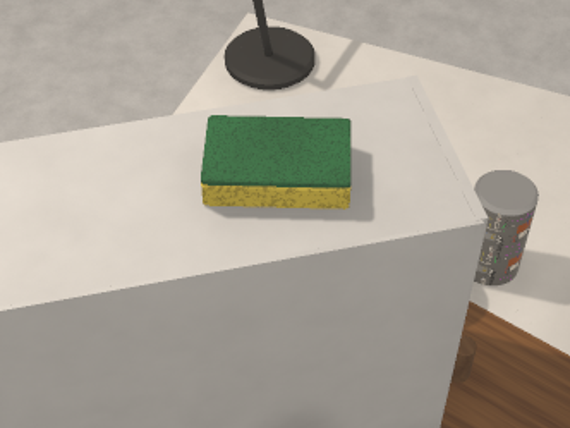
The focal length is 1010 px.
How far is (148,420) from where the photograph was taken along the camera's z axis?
838mm

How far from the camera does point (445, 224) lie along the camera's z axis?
0.75 meters

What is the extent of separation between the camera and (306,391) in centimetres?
86.2

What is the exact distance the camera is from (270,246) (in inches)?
29.00

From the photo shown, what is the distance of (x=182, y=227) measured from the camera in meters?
0.75

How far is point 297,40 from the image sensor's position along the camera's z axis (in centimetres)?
139.3

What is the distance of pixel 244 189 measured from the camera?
29.45 inches

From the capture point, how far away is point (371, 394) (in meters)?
0.89
